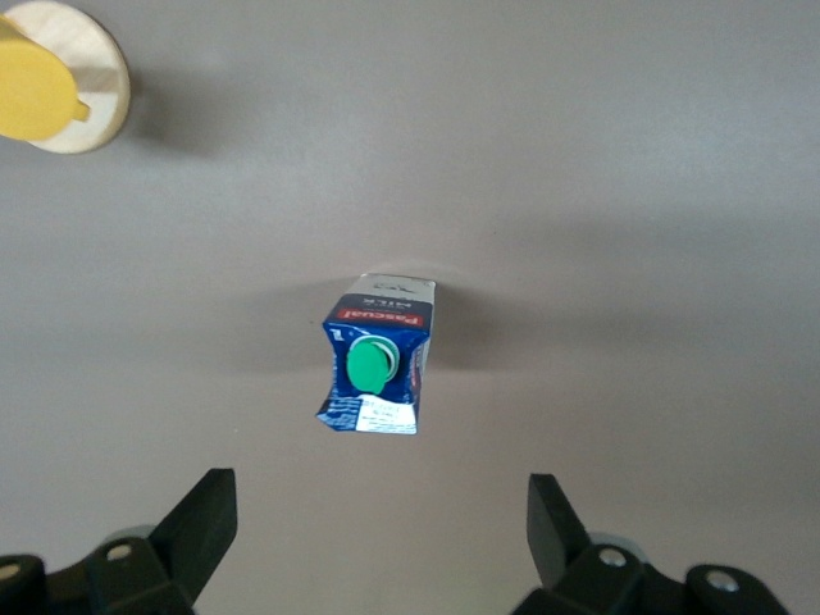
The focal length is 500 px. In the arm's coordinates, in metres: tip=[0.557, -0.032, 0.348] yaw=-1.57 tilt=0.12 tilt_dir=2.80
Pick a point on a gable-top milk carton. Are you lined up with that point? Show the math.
Gable-top milk carton: pixel (374, 358)
Where the gripper would land: (407, 361)
Error right in the image: about -0.020 m
Error up in the image: about 0.005 m
Image right, in the arm's axes = (cos(yaw), sin(yaw)) = (cos(-1.57), sin(-1.57)) = (0.001, -1.000)
Image up, in the arm's axes = (-sin(yaw), cos(yaw)) = (1.000, 0.001)
Move = error right * image right + error up * image up = -0.020 * (0.001, -1.000) + 0.005 * (1.000, 0.001) = (0.005, 0.020) m
Target = tip + move = (0.557, -0.032) + (0.005, 0.020) = (0.562, -0.012) m
Distance to move = sqrt(0.005^2 + 0.020^2) = 0.021 m
Lined up (within 0.02 m)? 0.021 >= 0.02, so no
